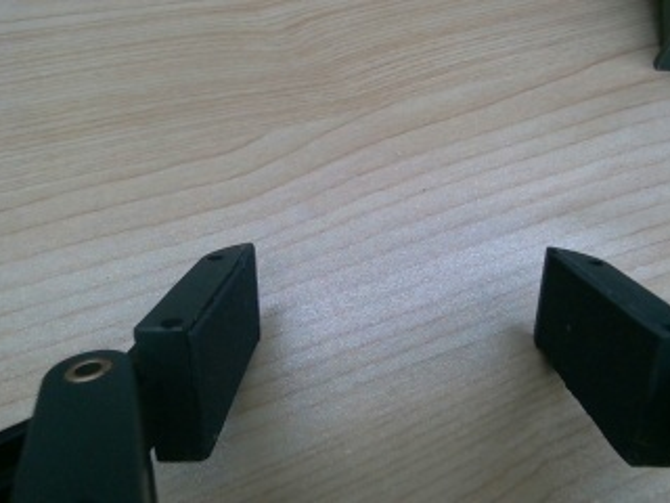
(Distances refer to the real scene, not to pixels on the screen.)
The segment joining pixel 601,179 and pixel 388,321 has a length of 7.7 centimetres.
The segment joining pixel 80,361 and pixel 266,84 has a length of 11.2 centimetres.
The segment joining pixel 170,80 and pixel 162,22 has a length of 3.3 centimetres.
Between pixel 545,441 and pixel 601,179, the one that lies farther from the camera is pixel 601,179.
